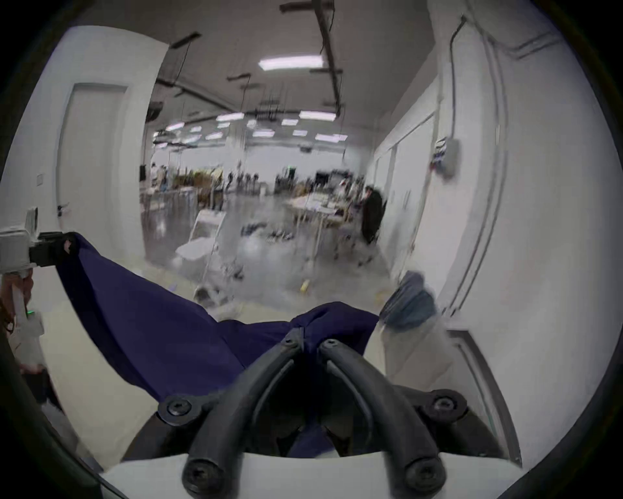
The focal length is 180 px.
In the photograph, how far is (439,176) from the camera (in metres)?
1.46

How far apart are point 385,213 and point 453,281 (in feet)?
7.48

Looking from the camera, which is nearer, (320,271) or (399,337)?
(399,337)

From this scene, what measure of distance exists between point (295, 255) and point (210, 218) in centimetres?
145.1

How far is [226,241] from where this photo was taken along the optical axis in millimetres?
2920

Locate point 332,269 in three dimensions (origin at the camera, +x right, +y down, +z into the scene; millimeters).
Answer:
(291, 266, 2602)

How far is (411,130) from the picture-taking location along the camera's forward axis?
2168 millimetres

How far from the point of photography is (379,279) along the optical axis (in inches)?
98.59

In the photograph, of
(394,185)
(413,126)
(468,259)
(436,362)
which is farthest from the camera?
(394,185)

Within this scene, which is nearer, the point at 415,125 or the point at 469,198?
the point at 469,198

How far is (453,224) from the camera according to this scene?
3.974ft

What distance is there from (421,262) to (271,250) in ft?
7.00

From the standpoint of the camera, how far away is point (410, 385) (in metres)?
0.41

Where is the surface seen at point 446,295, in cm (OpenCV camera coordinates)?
(119.1, 39.6, 131.3)

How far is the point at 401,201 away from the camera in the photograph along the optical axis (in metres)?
2.48

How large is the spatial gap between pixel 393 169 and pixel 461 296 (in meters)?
2.70

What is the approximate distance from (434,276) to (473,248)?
0.44 metres

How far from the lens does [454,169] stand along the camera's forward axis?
47.03 inches

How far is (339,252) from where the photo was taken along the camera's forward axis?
3251mm

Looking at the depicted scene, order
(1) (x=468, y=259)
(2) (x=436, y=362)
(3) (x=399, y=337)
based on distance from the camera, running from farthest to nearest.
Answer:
(1) (x=468, y=259)
(3) (x=399, y=337)
(2) (x=436, y=362)

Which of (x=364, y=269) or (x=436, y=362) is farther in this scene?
(x=364, y=269)

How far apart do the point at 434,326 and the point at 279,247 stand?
2.76 metres

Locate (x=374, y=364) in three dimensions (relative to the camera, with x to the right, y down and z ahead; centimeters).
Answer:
(28.4, 51.5, 70.6)
